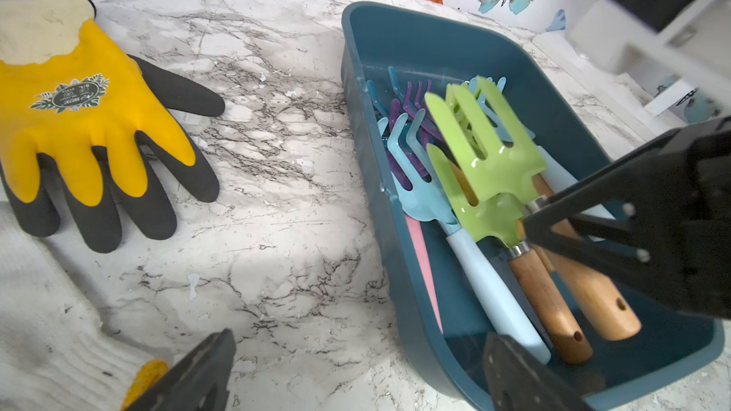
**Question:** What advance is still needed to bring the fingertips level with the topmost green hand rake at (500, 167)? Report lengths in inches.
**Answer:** ~5.2 inches.

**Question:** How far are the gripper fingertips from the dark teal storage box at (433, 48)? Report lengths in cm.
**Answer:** ~35.0 centimetres.

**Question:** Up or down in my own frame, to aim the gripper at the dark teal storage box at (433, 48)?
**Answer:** Up.

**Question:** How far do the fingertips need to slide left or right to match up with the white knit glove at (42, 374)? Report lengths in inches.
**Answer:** Left 6.0 inches.

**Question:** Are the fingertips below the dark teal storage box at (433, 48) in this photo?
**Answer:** Yes.

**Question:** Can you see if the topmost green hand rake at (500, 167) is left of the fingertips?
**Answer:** No.

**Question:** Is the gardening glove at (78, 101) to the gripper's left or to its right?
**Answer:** Left.

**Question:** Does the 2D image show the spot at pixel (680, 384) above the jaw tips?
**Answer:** No.

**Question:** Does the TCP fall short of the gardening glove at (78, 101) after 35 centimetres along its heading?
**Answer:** No.

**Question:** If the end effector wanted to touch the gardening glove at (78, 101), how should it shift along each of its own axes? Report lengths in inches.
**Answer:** Left 7.8 inches, up 1.9 inches, forward 5.6 inches.

